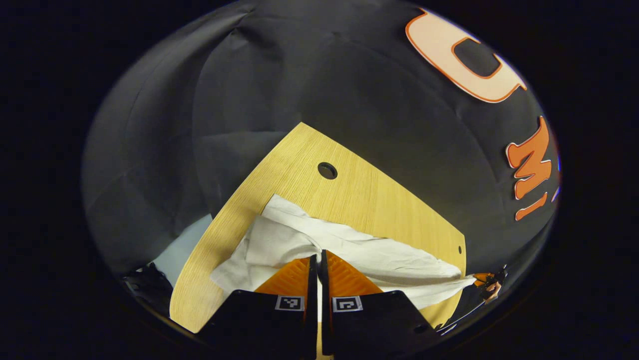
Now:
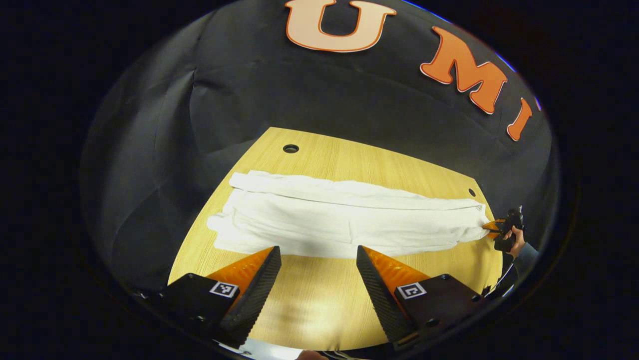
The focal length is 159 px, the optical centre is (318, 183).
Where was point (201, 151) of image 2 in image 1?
[196, 131]
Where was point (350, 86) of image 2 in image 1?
[431, 126]
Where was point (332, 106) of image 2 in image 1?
[396, 136]
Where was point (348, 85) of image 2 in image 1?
[430, 123]
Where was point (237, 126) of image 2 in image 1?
[260, 109]
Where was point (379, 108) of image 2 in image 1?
[439, 160]
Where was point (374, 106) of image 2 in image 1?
[436, 156]
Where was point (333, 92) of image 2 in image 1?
[409, 122]
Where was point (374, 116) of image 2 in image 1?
[428, 164]
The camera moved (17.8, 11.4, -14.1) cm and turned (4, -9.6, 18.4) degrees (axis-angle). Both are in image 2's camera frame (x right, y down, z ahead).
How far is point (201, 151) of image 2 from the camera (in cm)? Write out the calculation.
Match in image 1: (196, 131)
Lens distortion: too large to triangulate
Estimated depth ≈ 50.8 cm
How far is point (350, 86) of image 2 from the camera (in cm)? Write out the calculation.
Match in image 1: (431, 126)
Lens distortion: too large to triangulate
Estimated depth ≈ 42.4 cm
